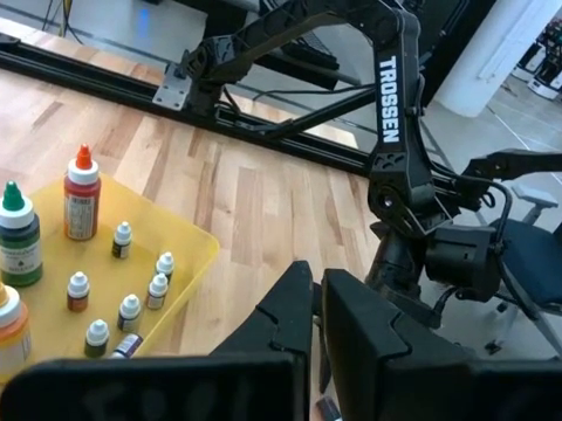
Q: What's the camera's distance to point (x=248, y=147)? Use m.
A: about 0.71 m
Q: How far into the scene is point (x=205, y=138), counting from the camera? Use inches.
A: about 27 in
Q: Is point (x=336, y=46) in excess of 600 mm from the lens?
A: yes
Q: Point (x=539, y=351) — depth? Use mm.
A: about 1864 mm
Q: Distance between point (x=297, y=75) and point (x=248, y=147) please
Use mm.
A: about 412 mm
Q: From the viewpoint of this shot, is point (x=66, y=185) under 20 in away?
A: yes
